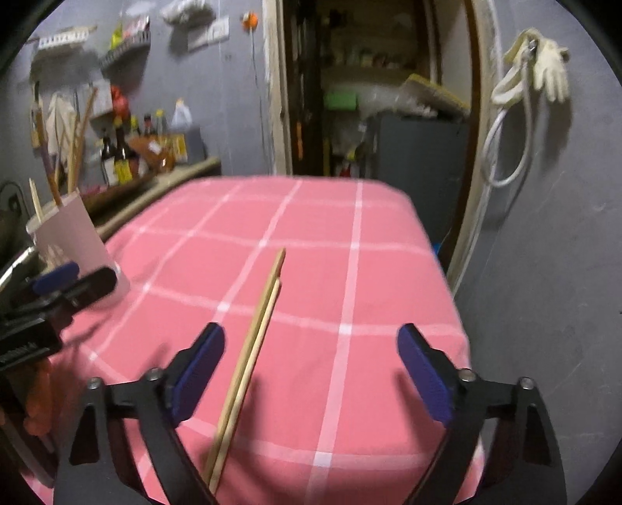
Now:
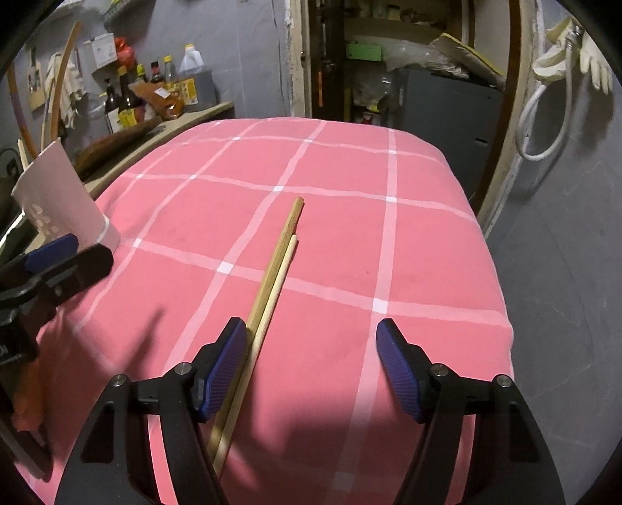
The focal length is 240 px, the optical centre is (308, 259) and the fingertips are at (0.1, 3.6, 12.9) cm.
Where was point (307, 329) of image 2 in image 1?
[288, 350]
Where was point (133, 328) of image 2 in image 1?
[145, 355]
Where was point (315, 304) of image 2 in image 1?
[294, 331]
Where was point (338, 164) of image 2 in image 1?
[312, 219]
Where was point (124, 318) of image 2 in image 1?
[137, 348]
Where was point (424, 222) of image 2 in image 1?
[383, 261]
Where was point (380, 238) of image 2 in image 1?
[345, 277]
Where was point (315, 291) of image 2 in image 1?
[294, 321]
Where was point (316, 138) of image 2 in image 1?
[294, 195]
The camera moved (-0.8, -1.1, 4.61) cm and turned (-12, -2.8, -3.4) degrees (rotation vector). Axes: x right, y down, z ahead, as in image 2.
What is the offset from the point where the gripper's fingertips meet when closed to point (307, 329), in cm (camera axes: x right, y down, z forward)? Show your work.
In image 1: (288, 350)
Lens distortion: too large to triangulate
Depth by eye ≈ 13.2 cm
Right of the camera ≈ -0.1 cm
Down from the camera ≈ 4.0 cm
Offset = (right, down, depth) − fingertips = (-0.1, 4.0, 13.2) − (0.1, 3.6, 12.9) = (-0.2, 0.4, 0.3) cm
Between the fingers? yes
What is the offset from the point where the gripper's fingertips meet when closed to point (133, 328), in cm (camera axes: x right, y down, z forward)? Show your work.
In image 1: (145, 355)
Lens distortion: too large to triangulate
Depth by eye ≈ 12.8 cm
Right of the camera ≈ -12.2 cm
Down from the camera ≈ 4.8 cm
Offset = (right, down, depth) − fingertips = (-12.2, 4.8, 12.8) − (0.1, 3.6, 12.9) = (-12.3, 1.2, -0.1) cm
Between the fingers? no
